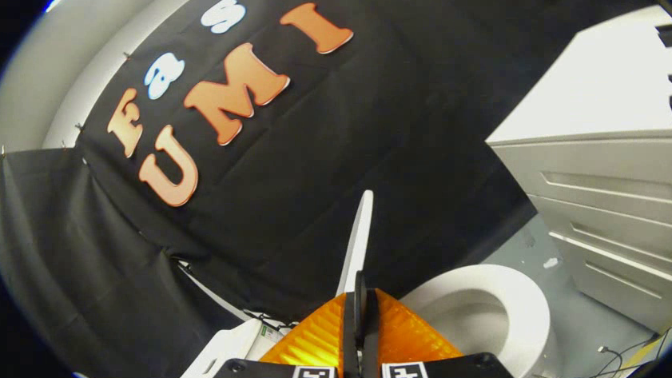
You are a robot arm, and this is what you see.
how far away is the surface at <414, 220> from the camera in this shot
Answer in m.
0.939 m

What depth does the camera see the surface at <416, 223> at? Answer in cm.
94.2 cm

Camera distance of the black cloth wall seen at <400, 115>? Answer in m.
0.862 m

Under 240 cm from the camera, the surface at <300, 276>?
yes

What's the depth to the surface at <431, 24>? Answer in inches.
30.8 in

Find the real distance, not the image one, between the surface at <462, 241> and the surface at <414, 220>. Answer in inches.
9.5 in

